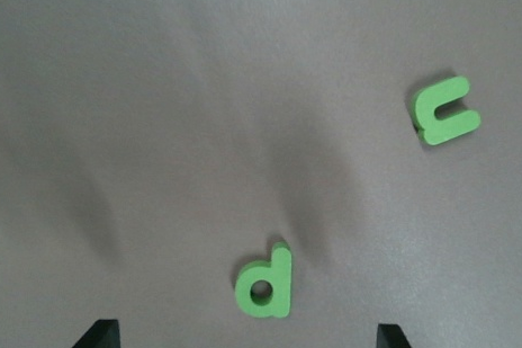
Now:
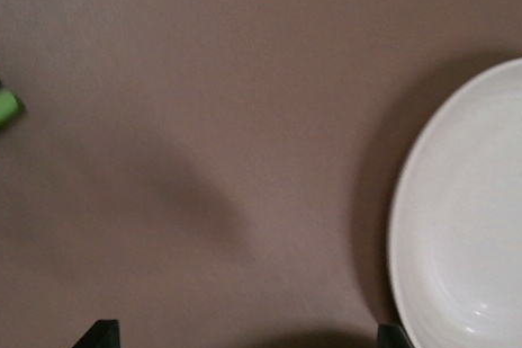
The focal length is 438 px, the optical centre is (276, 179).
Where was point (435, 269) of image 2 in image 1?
out of view
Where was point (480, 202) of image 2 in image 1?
out of view
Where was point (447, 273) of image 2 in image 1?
out of view
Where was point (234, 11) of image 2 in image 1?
out of view
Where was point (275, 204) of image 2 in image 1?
out of view
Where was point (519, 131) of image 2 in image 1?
out of view
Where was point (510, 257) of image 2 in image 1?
out of view
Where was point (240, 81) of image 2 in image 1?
out of view
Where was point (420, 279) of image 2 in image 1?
out of view
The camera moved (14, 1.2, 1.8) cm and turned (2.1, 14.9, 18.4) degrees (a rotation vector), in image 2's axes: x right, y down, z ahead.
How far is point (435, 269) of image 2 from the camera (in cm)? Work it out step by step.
In image 1: out of view, so can't triangulate
Depth ≈ 25.2 cm
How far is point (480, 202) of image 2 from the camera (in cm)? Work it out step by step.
In image 1: out of view, so can't triangulate
Depth ≈ 25.9 cm
